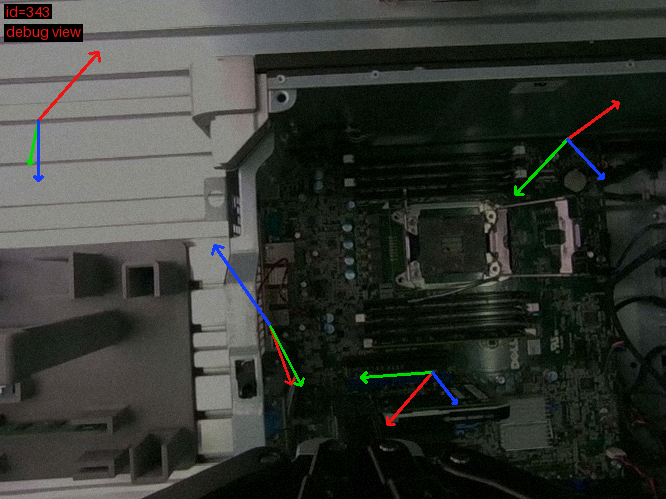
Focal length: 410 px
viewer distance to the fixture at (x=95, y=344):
33 cm.
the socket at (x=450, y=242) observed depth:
36 cm.
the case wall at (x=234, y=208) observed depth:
23 cm.
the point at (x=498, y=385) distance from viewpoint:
36 cm.
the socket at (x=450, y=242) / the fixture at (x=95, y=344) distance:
31 cm.
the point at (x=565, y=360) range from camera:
36 cm.
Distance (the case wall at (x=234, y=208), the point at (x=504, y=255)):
24 cm.
